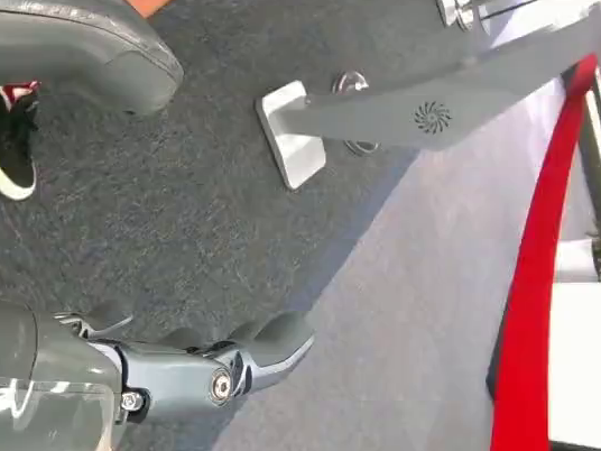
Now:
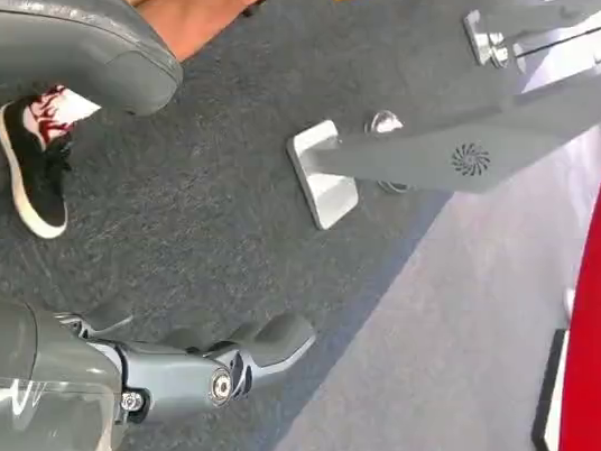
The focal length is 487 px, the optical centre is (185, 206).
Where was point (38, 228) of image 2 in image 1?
[7, 189]
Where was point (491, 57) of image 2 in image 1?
[457, 19]
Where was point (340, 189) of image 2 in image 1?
[308, 149]
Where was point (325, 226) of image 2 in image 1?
[294, 186]
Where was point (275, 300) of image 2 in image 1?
[245, 258]
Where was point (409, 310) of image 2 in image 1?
[375, 266]
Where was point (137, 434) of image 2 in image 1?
hidden
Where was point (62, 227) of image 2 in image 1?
[31, 188]
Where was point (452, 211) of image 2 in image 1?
[417, 170]
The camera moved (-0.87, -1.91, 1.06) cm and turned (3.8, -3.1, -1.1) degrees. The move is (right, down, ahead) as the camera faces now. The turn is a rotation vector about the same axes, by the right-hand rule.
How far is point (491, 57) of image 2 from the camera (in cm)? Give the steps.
In image 1: (457, 19)
Lens distortion: small
Without the rotation = (457, 19) rotated by (-3.8, 3.1, 1.1) degrees = (489, 55)
Shift in x = 489 - 491 = -2 px, too small to triangulate
Estimated depth ~ 348.0 cm
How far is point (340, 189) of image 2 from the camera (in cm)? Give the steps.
In image 1: (308, 149)
Lens distortion: small
Without the rotation = (308, 149) rotated by (-3.8, 3.1, 1.1) degrees = (336, 184)
Shift in y = 184 - 189 = -5 px, too small to triangulate
Estimated depth ~ 178.3 cm
